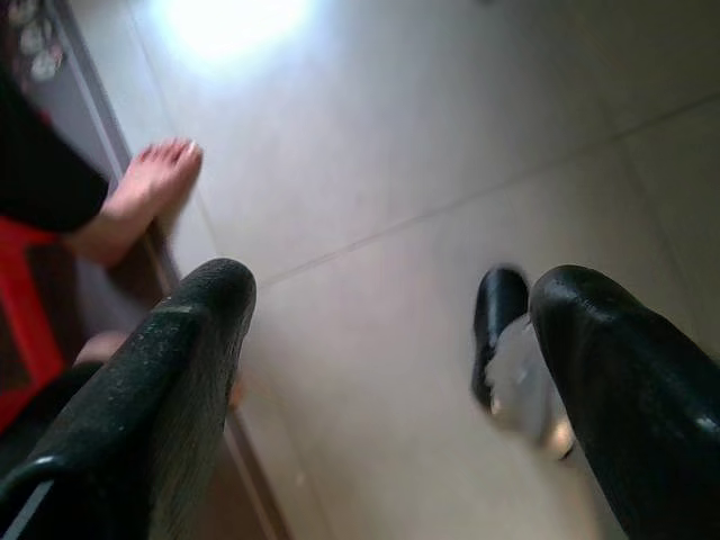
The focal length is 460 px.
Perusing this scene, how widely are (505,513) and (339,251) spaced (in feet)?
1.450

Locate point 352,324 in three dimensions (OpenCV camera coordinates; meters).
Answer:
(-0.015, 0.082, 0.673)

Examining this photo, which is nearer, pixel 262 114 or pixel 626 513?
pixel 626 513

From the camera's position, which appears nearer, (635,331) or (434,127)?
(635,331)

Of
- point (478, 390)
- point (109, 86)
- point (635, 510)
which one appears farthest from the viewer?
point (109, 86)

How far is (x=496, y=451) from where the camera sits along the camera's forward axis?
0.653 m

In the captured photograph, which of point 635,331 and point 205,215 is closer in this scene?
point 635,331

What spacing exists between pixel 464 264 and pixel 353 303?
0.552 ft

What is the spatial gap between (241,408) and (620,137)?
26.09 inches

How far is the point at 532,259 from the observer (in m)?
0.639

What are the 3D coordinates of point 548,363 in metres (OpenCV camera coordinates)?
(0.040, 0.020, 0.097)

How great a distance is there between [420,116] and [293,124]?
0.186 meters

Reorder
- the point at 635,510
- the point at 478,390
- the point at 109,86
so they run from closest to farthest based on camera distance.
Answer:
the point at 635,510 → the point at 478,390 → the point at 109,86

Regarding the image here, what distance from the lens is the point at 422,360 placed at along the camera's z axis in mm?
667

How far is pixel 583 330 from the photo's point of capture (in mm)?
80

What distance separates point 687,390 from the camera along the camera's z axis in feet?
0.192

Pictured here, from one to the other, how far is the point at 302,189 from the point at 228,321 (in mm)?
602

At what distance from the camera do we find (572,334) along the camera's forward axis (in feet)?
0.274

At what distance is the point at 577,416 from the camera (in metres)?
0.084

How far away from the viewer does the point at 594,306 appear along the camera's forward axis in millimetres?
79

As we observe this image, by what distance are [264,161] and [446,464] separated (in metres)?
0.515

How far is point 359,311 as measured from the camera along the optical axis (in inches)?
26.49

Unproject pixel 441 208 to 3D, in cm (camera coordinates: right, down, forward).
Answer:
(11.3, -8.6, 65.6)
